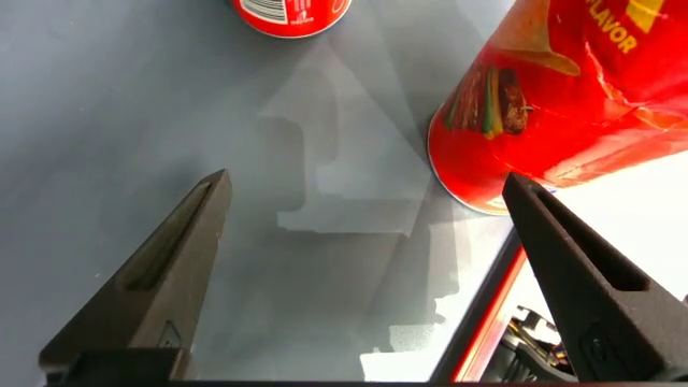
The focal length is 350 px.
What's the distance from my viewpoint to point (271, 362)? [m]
~0.155 m
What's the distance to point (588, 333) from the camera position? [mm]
~84 mm
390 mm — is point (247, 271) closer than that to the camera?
Yes
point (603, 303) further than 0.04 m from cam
Yes
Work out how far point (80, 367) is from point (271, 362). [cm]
~10.4 cm
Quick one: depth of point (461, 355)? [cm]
~15.6 cm
